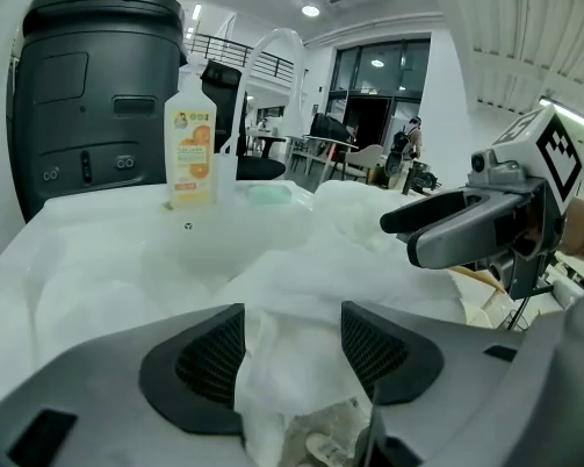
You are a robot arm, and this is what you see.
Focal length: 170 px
Operator: Give the 3D distance separating point x=324, y=203 and point x=194, y=81. Use inches.
Robot: 13.4 in.
Operator: Can you tell how far point x=310, y=185 is from the camera, in inches?
Robot: 107.2 in.
Operator: I'm trying to figure out if point x=373, y=97 or point x=324, y=203 is closer to the camera. Which?
Robot: Point x=324, y=203.
Operator: Checking: how far is point x=329, y=106 from my camera right now, in inches?
Robot: 207.8 in.
Operator: is point x=197, y=150 further away than 4.9 in from cam
(Y/N)
Robot: Y.
Operator: If you stretched a string from point x=300, y=109 straight to point x=310, y=185, how long would it be, in inches?
Robot: 103.2 in.
Operator: What is the Euclidean distance between point x=329, y=106 and point x=197, y=150, in inches?
Robot: 267.8 in.
